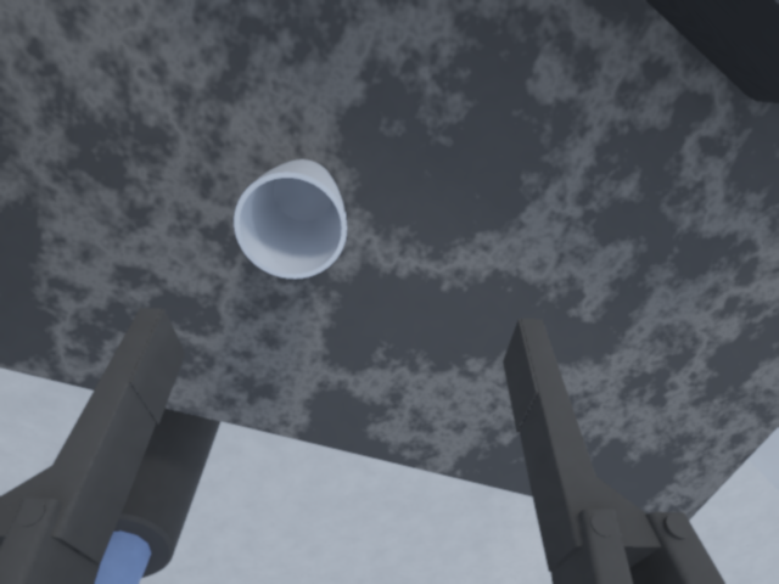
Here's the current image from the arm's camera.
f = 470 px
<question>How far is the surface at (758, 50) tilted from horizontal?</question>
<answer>Approximately 90 deg.</answer>
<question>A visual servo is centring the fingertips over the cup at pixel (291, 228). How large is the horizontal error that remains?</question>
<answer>Approximately 29 millimeters.</answer>
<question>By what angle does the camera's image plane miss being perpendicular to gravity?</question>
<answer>Approximately 27 deg.</answer>
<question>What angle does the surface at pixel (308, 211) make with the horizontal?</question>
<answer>Approximately 0 deg.</answer>
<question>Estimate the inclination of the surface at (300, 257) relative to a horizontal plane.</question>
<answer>Approximately 85 deg.</answer>
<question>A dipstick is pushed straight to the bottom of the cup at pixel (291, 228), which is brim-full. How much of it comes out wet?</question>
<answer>Approximately 70 millimeters.</answer>
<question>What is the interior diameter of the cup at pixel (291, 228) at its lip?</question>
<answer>Approximately 52 millimeters.</answer>
